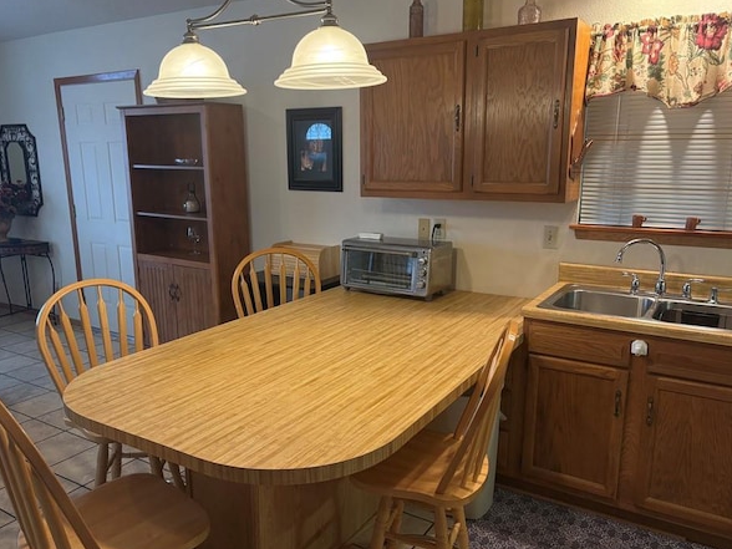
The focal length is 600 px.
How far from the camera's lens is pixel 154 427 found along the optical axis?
1490 mm

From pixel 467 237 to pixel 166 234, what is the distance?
2282 millimetres

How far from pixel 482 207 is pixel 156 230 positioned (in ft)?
7.75

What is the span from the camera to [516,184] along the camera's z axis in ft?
8.60

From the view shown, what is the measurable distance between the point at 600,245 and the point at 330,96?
1.66 metres

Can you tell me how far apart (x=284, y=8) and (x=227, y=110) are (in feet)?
2.20

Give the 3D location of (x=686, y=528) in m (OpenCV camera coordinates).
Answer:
(1.24, 0.98, 2.31)

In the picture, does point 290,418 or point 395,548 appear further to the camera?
point 395,548

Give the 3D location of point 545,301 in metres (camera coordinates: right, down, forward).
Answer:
(0.75, 0.11, 2.49)

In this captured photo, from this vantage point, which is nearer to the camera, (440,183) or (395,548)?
(395,548)

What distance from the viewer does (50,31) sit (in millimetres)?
4492

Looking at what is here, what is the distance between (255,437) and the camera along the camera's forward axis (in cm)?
144

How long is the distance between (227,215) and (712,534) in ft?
9.59

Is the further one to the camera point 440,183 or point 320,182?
point 320,182

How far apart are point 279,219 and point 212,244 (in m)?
0.44

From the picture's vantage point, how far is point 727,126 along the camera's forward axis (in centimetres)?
249

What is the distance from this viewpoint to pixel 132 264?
4531 millimetres

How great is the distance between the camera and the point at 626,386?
2257 millimetres

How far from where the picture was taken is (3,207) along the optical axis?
16.4 ft

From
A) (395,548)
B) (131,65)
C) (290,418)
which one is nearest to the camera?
(290,418)

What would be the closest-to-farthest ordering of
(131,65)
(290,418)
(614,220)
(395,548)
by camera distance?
(290,418) → (395,548) → (614,220) → (131,65)

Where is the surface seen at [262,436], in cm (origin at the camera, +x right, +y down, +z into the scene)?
(-25, 40, 144)

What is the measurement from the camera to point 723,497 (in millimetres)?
2174
